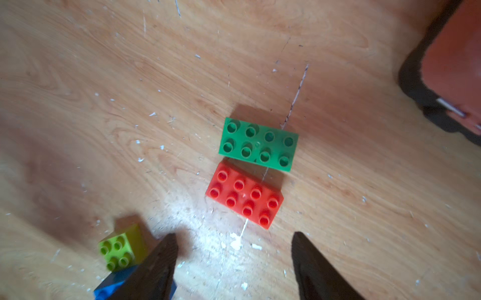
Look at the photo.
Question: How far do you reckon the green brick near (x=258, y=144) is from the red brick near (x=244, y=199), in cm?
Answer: 4.8 cm

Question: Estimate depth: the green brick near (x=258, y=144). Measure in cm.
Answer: 14.7 cm

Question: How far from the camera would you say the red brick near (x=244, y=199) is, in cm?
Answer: 15.1 cm

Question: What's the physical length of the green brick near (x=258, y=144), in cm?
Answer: 6.4 cm

